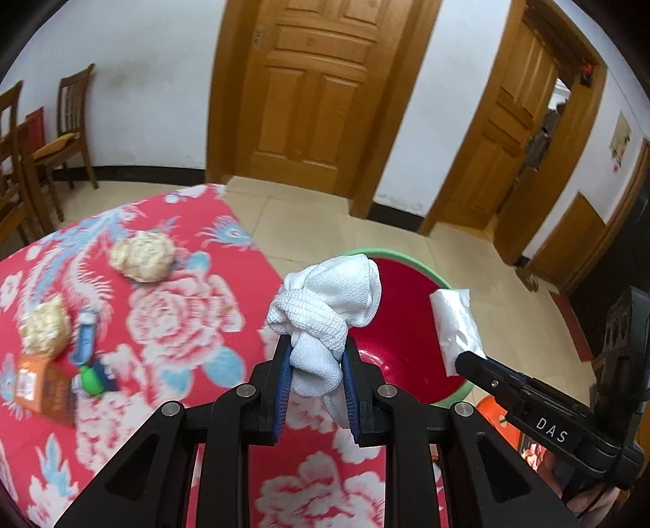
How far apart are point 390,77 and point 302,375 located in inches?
57.84

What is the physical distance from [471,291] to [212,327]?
1427 mm

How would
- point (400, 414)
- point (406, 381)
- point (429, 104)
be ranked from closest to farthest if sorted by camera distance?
point (400, 414) < point (406, 381) < point (429, 104)

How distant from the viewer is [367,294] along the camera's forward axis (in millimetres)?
106

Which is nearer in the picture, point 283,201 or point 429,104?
point 429,104

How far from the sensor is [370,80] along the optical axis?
103.5 cm

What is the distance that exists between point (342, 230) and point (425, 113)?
0.78m

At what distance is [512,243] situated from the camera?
157.9 cm

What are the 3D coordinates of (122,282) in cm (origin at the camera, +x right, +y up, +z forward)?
(-21.3, -0.6, 21.1)

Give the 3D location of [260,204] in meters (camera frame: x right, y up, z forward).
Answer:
(-0.331, 0.412, 1.344)

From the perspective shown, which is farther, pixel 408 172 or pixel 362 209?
pixel 362 209

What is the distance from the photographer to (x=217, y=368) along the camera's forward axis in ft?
0.61

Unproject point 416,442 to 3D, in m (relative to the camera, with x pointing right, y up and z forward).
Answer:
(0.025, -0.042, 0.050)

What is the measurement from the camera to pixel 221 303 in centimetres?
22.9

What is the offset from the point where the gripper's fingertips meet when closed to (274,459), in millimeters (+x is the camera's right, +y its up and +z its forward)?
(-33, -98, 16)

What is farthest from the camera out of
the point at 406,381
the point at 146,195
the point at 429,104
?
the point at 146,195

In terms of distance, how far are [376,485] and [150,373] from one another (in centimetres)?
20.4

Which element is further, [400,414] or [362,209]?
[362,209]

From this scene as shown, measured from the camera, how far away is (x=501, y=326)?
1116 mm

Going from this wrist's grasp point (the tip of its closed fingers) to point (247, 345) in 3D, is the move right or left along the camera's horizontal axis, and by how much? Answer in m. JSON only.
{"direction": "left", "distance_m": 0.062}

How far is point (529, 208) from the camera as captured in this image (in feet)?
4.67

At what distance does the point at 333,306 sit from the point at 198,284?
0.18 metres

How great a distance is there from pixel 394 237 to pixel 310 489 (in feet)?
4.59

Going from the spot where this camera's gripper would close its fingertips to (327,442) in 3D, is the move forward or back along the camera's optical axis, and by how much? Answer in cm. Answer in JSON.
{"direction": "forward", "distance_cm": 3.3}

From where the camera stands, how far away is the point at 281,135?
1310 mm

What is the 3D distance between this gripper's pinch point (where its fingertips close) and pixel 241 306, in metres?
0.13

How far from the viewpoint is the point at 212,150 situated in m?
1.17
